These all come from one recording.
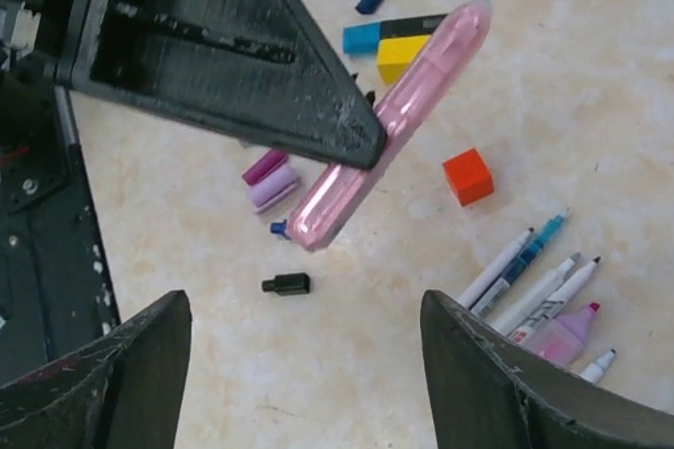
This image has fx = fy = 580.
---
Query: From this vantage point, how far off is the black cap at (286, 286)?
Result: Around 41cm
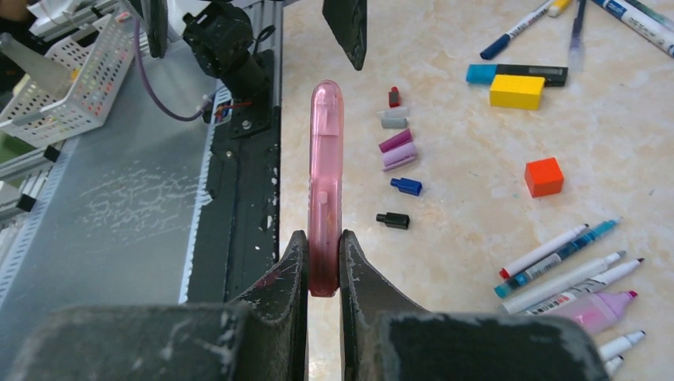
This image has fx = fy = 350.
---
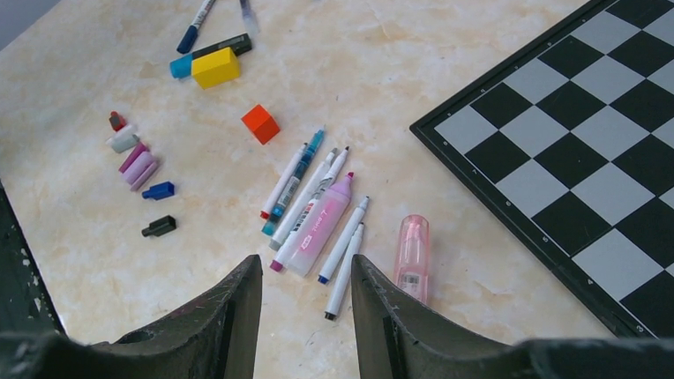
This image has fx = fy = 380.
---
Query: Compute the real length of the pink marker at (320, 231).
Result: Around 10cm
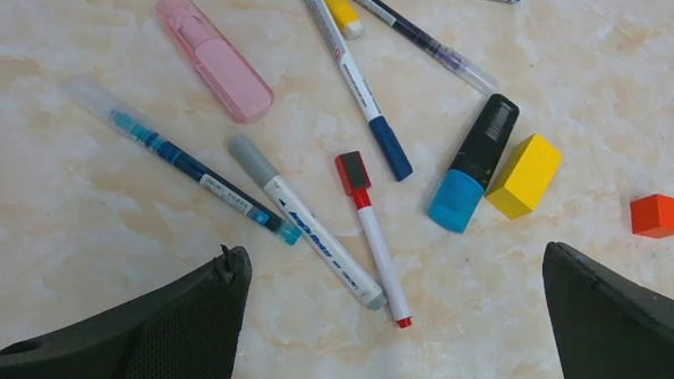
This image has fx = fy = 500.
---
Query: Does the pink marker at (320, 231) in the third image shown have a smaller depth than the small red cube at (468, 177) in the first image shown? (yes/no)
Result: Yes
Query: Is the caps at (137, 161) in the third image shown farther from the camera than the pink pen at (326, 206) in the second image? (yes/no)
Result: Yes
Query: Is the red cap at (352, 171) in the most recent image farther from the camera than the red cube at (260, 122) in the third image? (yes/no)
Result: No
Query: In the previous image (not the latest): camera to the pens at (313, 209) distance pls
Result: Around 34cm
